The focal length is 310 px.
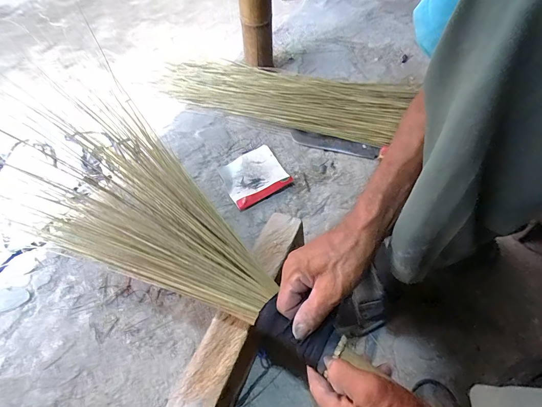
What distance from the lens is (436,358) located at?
0.43 meters

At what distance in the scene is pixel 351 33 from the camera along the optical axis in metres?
1.03

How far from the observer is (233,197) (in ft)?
2.11

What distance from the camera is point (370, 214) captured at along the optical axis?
32.7 cm

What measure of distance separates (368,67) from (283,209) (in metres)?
0.57

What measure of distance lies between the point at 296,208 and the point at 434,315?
294 millimetres

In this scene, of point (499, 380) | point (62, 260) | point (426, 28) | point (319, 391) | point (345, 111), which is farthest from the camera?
point (345, 111)

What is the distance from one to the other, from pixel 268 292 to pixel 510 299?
14.49 inches

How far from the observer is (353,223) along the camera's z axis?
33.3cm

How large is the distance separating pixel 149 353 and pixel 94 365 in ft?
0.27

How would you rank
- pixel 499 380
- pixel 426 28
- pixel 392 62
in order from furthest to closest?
pixel 392 62 → pixel 499 380 → pixel 426 28

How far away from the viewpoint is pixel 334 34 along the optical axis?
1026 mm

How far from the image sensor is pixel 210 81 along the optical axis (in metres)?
0.86

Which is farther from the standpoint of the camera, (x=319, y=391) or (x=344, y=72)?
(x=344, y=72)

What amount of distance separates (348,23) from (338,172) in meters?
0.69

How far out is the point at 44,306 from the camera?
53.5 cm

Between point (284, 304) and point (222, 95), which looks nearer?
point (284, 304)

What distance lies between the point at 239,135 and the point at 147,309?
16.98 inches

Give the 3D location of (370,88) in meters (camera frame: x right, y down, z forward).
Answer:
(0.239, -0.274, 0.745)

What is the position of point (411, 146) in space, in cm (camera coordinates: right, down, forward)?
(15.7, -6.4, 34.8)

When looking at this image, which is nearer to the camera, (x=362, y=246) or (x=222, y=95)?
(x=362, y=246)

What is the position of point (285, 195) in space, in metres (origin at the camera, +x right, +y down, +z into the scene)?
(0.030, -0.017, 0.642)

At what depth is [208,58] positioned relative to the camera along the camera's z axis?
6.648 feet
